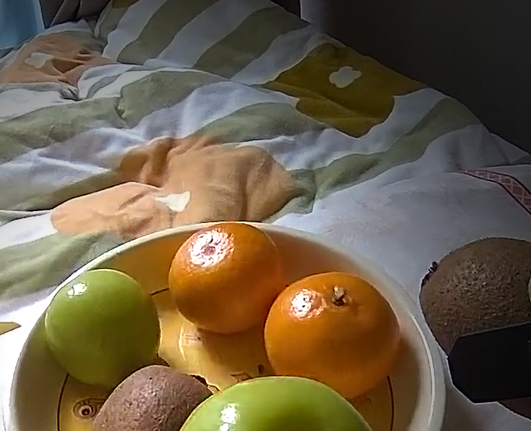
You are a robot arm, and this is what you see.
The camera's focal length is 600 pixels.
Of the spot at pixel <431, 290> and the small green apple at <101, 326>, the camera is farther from the small green apple at <101, 326>.
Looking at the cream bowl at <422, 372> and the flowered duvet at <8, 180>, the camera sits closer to the cream bowl.
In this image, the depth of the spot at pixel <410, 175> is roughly 71.3 cm.
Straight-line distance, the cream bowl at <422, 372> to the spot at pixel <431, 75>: 100.3 cm.
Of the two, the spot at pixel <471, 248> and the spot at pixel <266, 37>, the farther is the spot at pixel <266, 37>.
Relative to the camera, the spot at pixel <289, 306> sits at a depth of 26.1 cm.
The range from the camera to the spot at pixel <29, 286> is 59.2 cm.
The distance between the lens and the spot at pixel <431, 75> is 115.8 cm.
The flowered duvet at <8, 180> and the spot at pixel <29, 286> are 20.5 cm apart.
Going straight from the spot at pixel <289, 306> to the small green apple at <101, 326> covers 8.5 cm.
